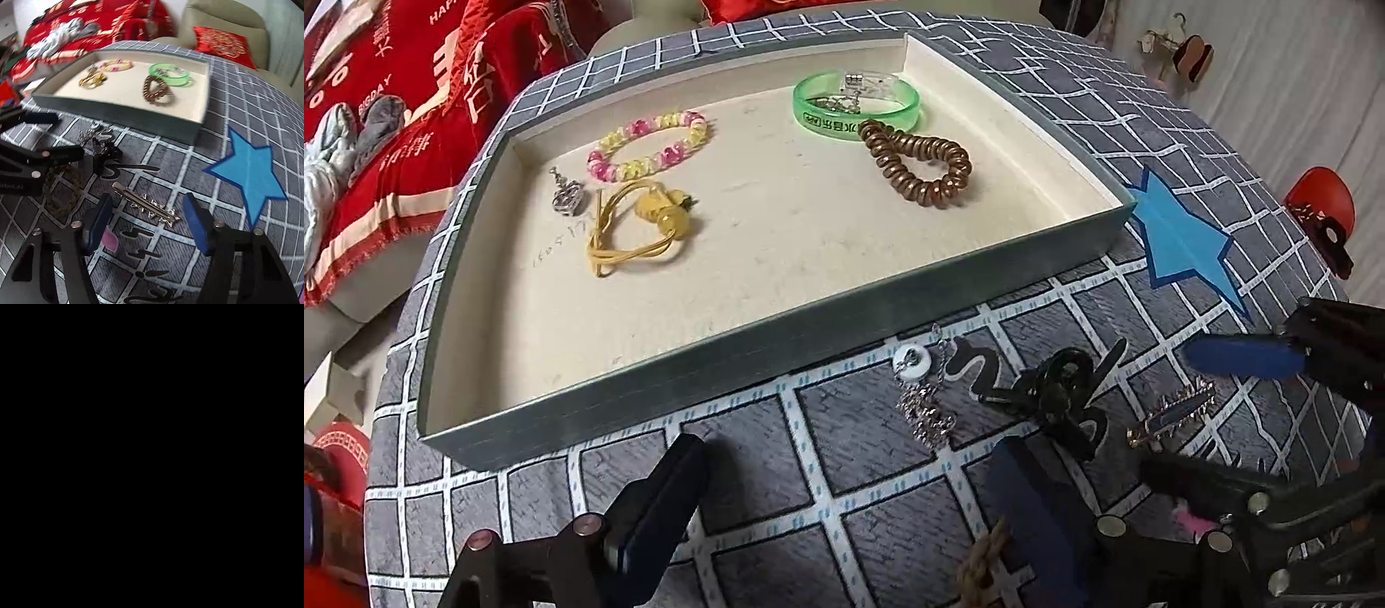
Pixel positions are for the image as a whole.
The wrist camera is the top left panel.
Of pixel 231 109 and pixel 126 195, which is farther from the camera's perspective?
pixel 231 109

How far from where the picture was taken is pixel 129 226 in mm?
110

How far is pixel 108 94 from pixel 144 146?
114 millimetres

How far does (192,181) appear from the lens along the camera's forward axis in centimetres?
13.5

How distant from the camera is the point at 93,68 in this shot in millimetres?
265

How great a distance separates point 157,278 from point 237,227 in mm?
88

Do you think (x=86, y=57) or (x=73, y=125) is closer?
(x=73, y=125)

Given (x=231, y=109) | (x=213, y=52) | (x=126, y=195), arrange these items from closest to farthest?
(x=126, y=195) < (x=231, y=109) < (x=213, y=52)

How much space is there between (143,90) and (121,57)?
0.182m

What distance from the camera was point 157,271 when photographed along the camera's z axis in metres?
0.087

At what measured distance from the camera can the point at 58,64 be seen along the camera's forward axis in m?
0.966

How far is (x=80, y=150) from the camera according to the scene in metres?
0.129

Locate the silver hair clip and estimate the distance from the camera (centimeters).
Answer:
[148, 207], 11.8 centimeters

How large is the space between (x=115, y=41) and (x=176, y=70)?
77.1 centimetres

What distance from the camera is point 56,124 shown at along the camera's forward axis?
176mm

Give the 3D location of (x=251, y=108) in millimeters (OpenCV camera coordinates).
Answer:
(185, -83, 213)

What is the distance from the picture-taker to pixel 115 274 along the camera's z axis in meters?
0.084

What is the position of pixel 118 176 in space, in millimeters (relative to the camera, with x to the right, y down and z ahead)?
(-33, 24, 136)
